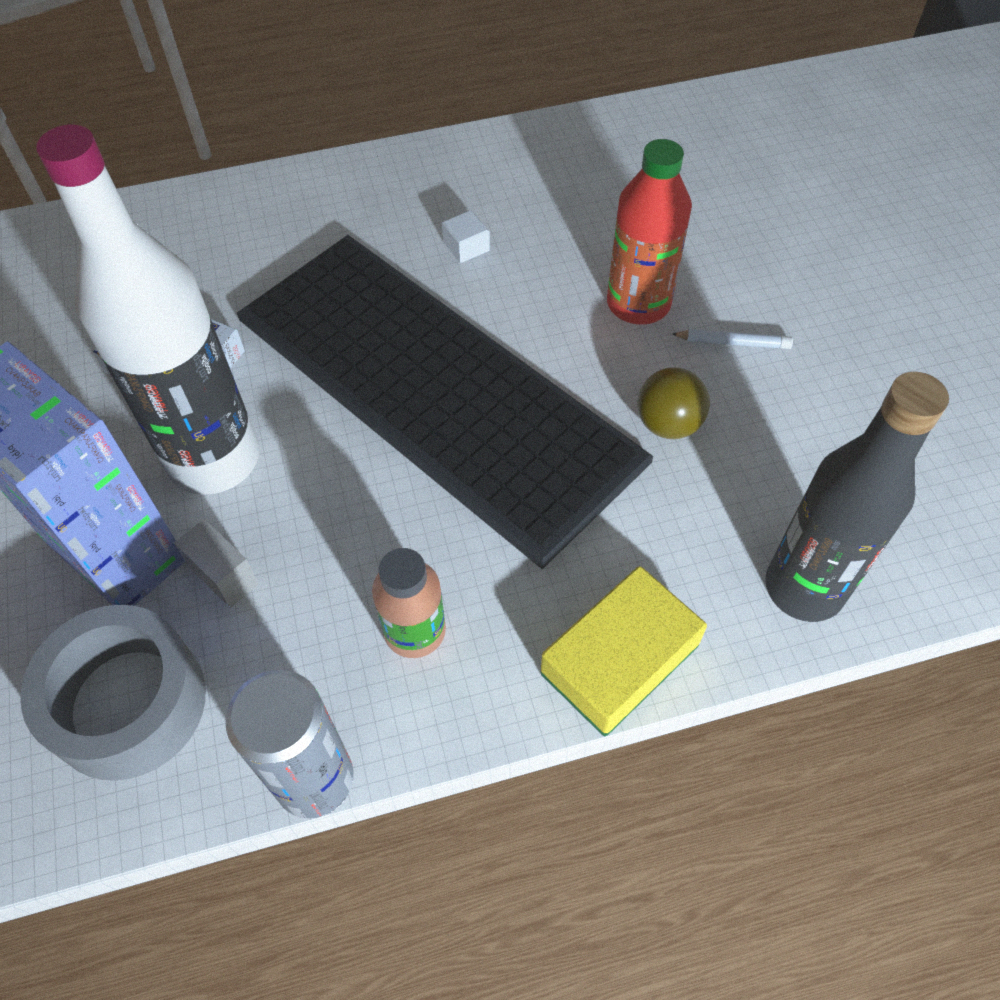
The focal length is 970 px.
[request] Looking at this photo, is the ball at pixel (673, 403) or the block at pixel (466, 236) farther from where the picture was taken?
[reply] block
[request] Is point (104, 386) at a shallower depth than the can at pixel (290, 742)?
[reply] no
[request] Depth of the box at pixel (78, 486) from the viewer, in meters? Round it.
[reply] 0.59
